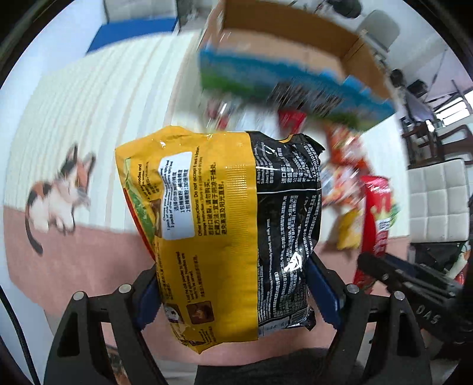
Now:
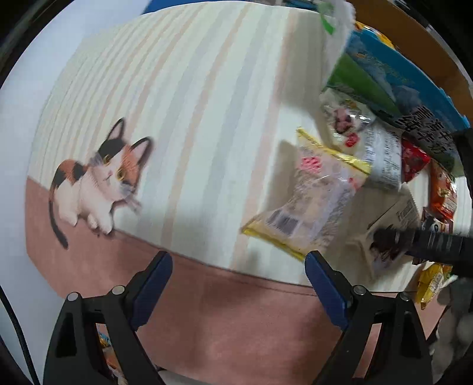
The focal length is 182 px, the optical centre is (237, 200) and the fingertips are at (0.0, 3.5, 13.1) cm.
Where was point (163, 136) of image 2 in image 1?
[101, 150]
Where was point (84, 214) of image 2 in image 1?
[53, 220]
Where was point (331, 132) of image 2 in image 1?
[205, 121]
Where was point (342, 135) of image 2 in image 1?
[215, 120]
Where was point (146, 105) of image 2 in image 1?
[90, 129]
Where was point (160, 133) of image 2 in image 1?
[99, 148]
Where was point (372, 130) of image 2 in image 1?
[242, 111]
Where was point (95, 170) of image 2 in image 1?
[59, 185]
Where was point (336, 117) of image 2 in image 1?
[208, 110]
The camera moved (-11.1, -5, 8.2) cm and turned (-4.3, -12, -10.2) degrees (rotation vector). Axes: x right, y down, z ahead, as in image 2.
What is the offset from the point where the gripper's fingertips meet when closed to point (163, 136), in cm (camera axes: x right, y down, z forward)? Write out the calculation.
In image 1: (101, 150)
Lens distortion: too large to triangulate
Estimated depth: about 18.3 cm
Right of the camera: about -8.3 cm
Down from the camera: about -7.2 cm
Offset = (right, down, depth) - fingertips = (-8.3, -7.2, 18.3) - (0.0, 3.5, 13.1) = (-8.3, -10.7, 5.2) cm
If I closed now, would that point be between the fingertips? no
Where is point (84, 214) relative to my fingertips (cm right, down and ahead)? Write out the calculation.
In image 1: (53, 220)
Lens distortion: too large to triangulate
Estimated depth: about 19.3 cm
Right of the camera: about -22.1 cm
Down from the camera: about 2.0 cm
Offset = (right, down, depth) - fingertips = (-22.1, 2.0, 19.3) - (0.0, 3.5, 13.1) = (-22.1, -1.5, 6.2) cm
If I closed now, would that point be between the fingertips? no
